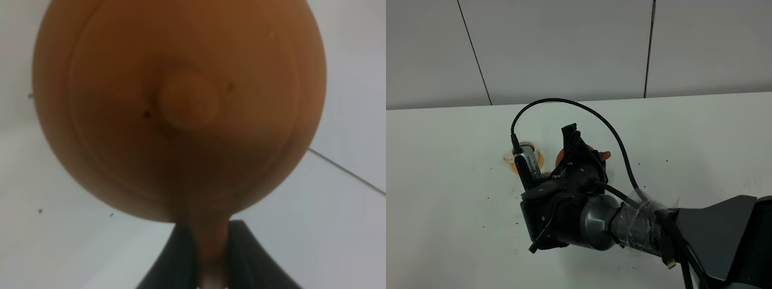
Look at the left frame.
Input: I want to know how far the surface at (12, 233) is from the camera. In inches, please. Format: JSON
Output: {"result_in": 7.7}
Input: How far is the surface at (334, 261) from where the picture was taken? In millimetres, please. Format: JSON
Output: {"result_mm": 491}
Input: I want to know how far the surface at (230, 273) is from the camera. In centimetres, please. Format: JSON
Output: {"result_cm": 10.3}
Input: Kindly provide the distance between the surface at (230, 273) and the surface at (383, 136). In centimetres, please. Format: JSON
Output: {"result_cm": 33.8}
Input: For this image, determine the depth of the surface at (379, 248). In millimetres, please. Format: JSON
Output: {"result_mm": 469}
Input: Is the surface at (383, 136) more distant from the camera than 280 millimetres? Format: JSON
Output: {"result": true}
